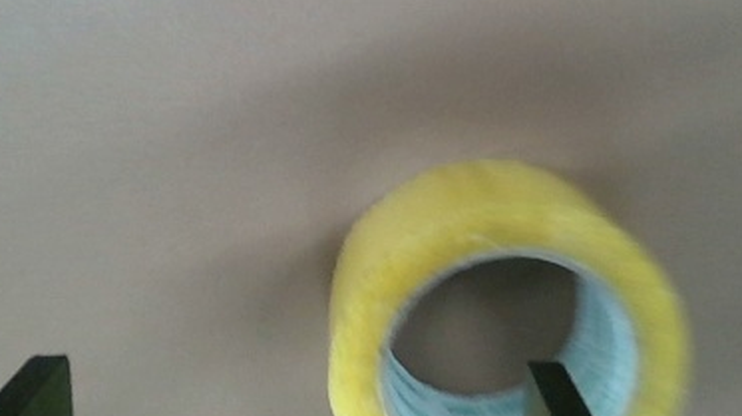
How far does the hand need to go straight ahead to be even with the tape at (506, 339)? The axial distance from the jaws to the tape at (506, 339) is 11.2 centimetres.
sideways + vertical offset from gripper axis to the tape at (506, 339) The sideways and vertical offset from the gripper's axis to the tape at (506, 339) is 6.6 centimetres right and 4.1 centimetres down.
